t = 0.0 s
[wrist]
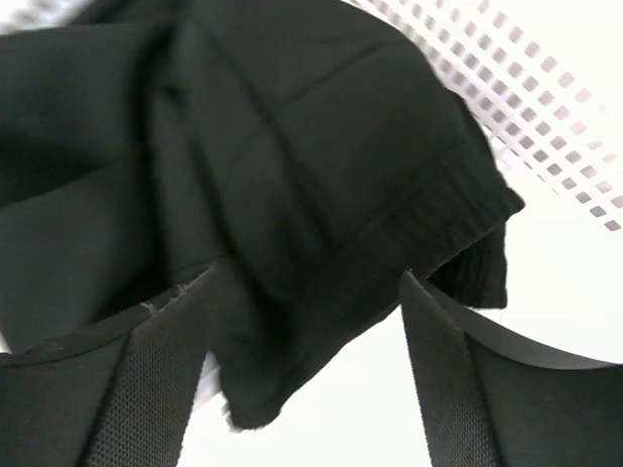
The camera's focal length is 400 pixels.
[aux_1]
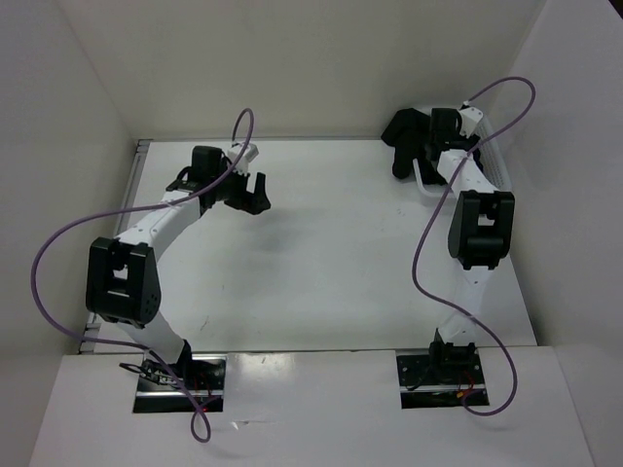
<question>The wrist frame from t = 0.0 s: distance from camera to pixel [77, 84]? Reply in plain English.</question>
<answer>The depth is 20.1 cm.</answer>
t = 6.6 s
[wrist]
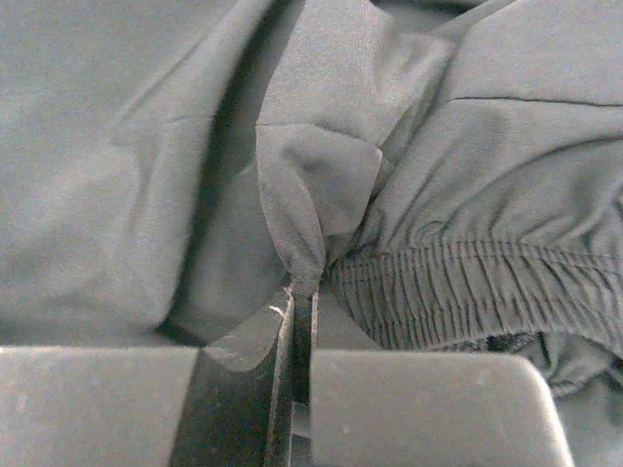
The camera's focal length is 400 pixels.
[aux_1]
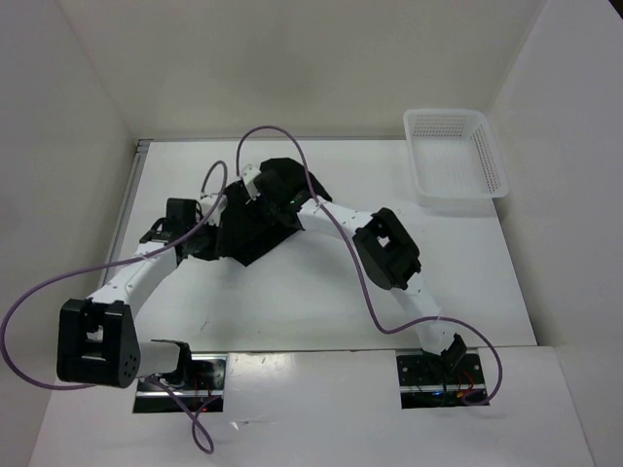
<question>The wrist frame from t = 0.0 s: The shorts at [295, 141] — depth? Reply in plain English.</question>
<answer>Close to 17.9 cm.</answer>
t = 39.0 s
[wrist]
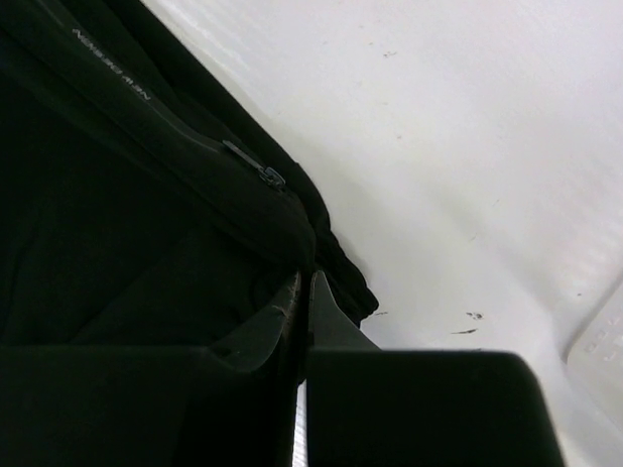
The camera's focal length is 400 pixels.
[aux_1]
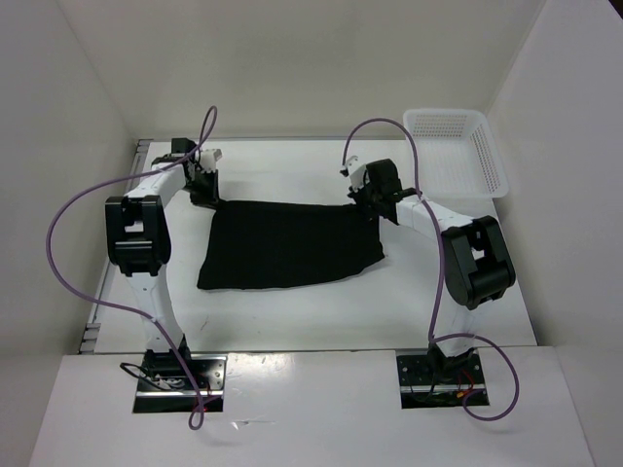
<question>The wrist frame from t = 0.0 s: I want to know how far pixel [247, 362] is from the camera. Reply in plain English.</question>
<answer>That's 18.9 cm.</answer>
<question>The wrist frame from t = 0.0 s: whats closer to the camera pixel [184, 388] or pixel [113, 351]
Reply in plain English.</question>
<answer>Closer: pixel [113, 351]</answer>
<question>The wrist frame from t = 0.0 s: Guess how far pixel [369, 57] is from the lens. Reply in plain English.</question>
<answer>17.9 cm.</answer>
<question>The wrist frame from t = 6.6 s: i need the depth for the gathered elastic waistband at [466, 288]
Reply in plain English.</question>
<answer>Maybe 13.8 cm.</answer>
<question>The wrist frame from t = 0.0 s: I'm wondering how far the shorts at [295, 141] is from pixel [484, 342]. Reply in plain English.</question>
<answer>About 12.5 cm, straight-line.</answer>
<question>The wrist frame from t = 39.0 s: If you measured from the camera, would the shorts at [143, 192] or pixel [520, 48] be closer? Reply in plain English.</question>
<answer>The shorts at [143, 192] is in front.</answer>
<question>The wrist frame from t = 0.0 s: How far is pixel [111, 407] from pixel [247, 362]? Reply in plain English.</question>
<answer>Around 11.3 cm.</answer>
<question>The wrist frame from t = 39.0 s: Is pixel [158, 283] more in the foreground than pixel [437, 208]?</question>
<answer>yep</answer>
